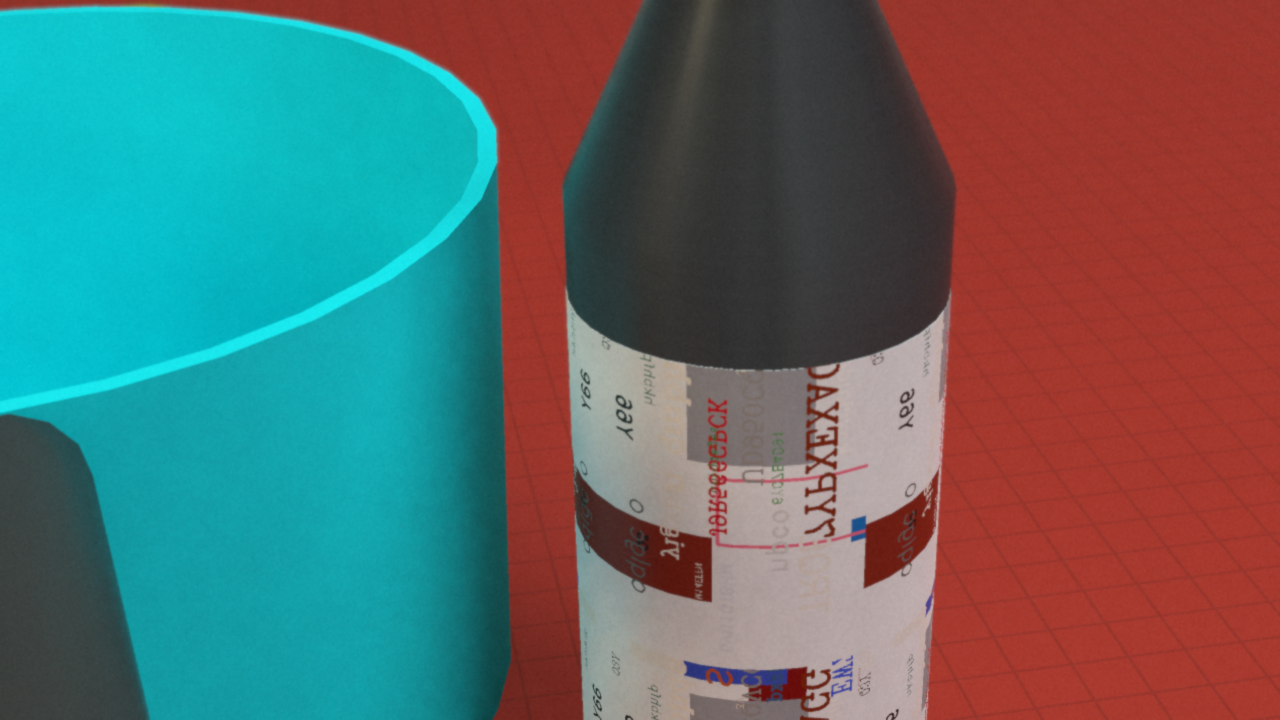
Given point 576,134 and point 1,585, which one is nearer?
point 1,585

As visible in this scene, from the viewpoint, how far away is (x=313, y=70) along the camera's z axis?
1.230 ft

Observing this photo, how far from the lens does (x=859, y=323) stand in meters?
0.255

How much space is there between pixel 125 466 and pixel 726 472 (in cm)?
7.7

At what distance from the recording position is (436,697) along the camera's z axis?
0.313 m

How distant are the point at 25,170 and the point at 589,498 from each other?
173mm

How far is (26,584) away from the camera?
189 mm

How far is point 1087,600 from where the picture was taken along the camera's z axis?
0.367m

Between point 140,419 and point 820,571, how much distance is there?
0.302 feet

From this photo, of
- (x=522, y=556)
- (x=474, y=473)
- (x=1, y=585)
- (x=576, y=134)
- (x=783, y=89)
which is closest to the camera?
(x=1, y=585)

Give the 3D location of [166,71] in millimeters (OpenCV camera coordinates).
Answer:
(-93, -56, 388)

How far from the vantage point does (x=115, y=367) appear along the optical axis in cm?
41.7

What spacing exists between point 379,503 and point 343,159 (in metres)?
0.113

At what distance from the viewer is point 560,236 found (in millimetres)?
519

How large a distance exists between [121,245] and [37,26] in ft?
0.156

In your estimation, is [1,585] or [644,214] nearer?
[1,585]

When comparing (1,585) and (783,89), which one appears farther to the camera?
(783,89)

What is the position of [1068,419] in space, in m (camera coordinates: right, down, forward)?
(0.092, 0.013, 0.427)

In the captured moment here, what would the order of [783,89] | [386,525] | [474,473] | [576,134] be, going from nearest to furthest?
[783,89], [386,525], [474,473], [576,134]

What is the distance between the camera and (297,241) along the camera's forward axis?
0.395m

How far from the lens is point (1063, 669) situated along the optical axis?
0.348 m

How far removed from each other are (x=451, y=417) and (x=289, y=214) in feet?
0.362

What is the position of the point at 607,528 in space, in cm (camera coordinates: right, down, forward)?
(-0.5, 2.4, 27.8)
